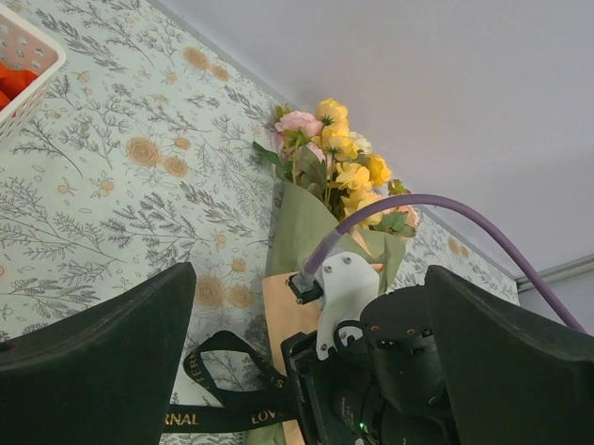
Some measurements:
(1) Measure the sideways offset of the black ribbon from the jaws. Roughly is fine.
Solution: Left by 60 millimeters.
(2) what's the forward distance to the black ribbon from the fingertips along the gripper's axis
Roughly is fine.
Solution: 35 millimeters.
